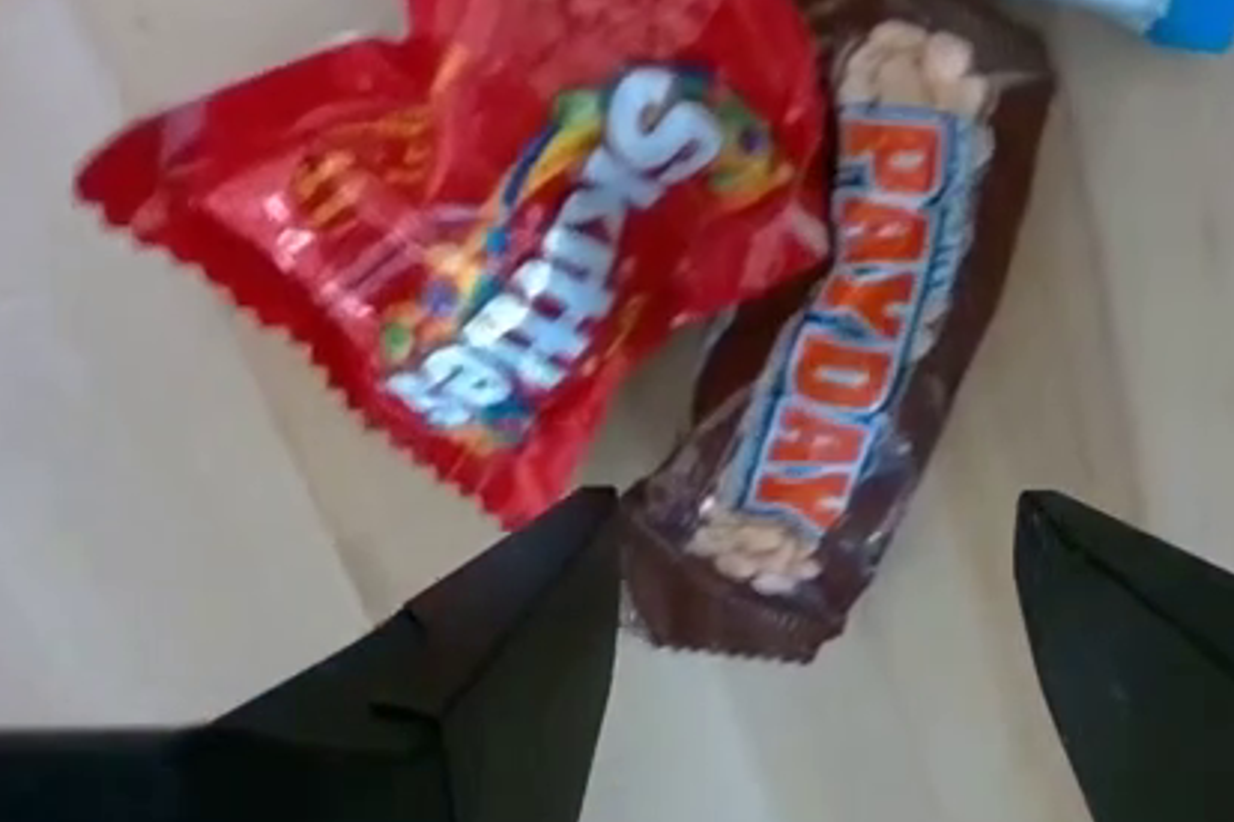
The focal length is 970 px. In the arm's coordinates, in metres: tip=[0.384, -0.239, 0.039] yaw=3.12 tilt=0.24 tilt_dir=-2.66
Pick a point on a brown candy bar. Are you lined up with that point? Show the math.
Brown candy bar: at (763, 515)
Going straight down, the gripper lands at: (783, 477)
Gap right in the image ~ -0.003 m
Gap up in the image ~ -0.006 m
Image right, in the arm's axes = (cos(yaw), sin(yaw)) = (cos(3.12), sin(3.12)) = (-1.000, 0.022)
Image up, in the arm's axes = (-sin(yaw), cos(yaw)) = (-0.022, -1.000)
Move = gap right * image right + gap up * image up = -0.003 * (-1.000, 0.022) + (-0.006) * (-0.022, -1.000) = (0.003, 0.006) m
Target = tip + move = (0.384, -0.239) + (0.003, 0.006) = (0.387, -0.233) m
Distance to move = sqrt(0.003**2 + 0.006**2) = 0.007 m
Lined up (within 0.02 m)? 0.007 < 0.02, so yes
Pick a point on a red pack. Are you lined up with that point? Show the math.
Red pack: at (476, 198)
Going straight down, the gripper lands at: (783, 477)
Gap right in the image ~ -0.037 m
Gap up in the image ~ 0.037 m
Image right, in the arm's axes = (cos(yaw), sin(yaw)) = (cos(3.12), sin(3.12)) = (-1.000, 0.022)
Image up, in the arm's axes = (-sin(yaw), cos(yaw)) = (-0.022, -1.000)
Move = gap right * image right + gap up * image up = -0.037 * (-1.000, 0.022) + 0.037 * (-0.022, -1.000) = (0.036, -0.038) m
Target = tip + move = (0.384, -0.239) + (0.036, -0.038) = (0.420, -0.277) m
Distance to move = sqrt(0.036**2 + (-0.038)**2) = 0.052 m
Lined up (within 0.02 m)? 0.052 >= 0.02, so no
